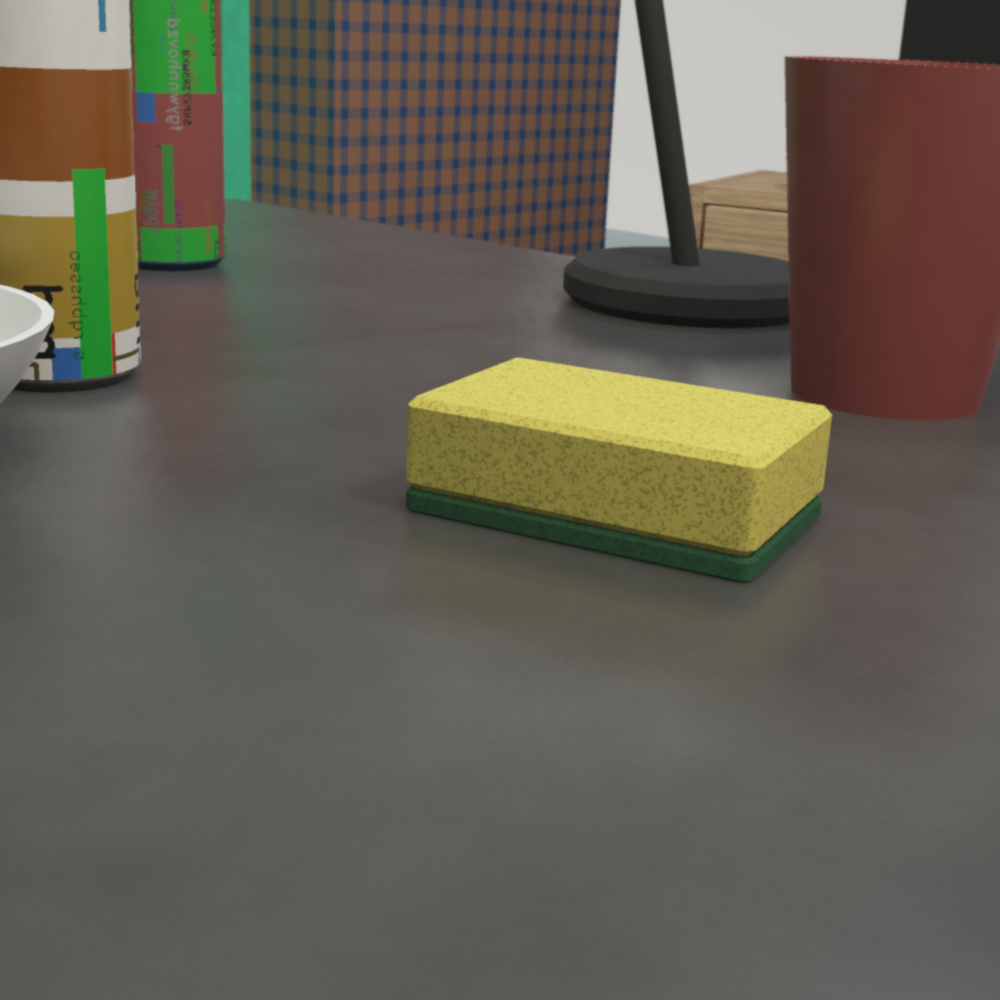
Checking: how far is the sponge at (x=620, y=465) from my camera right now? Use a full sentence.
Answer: By my estimate, the sponge at (x=620, y=465) is 33.3 cm from the camera.
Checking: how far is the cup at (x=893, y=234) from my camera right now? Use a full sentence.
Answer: By my estimate, the cup at (x=893, y=234) is 45.1 cm from the camera.
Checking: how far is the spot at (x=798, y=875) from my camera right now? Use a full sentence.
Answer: By my estimate, the spot at (x=798, y=875) is 21.5 cm from the camera.
